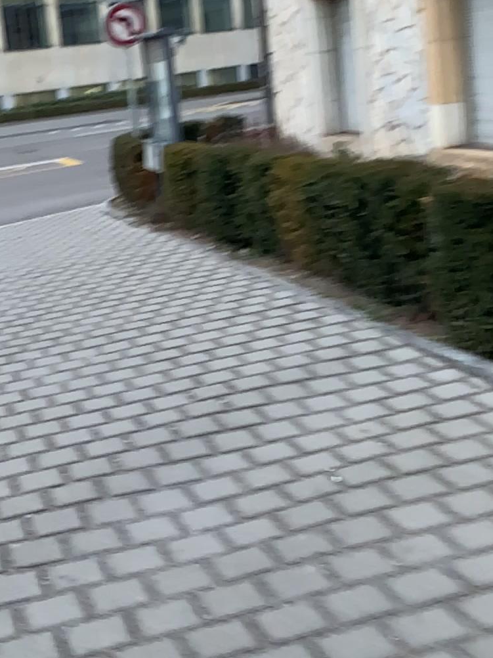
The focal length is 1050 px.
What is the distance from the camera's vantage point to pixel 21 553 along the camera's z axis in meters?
3.44

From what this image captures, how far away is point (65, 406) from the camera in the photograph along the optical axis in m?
4.83

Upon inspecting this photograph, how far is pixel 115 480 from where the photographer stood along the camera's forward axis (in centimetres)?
397

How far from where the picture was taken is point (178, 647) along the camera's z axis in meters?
2.81

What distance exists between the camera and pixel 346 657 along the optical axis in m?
2.68

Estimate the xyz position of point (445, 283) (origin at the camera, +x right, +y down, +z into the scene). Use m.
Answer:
(0.89, -0.21, 4.82)

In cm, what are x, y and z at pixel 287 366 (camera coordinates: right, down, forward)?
(19, 18, 506)

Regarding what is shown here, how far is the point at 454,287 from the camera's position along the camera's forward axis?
479cm

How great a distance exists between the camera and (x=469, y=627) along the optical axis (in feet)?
9.04

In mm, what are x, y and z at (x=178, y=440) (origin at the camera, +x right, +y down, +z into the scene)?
(-274, 449, 4295)

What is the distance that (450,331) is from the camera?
4992 mm

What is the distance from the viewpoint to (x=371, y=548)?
3.24 m
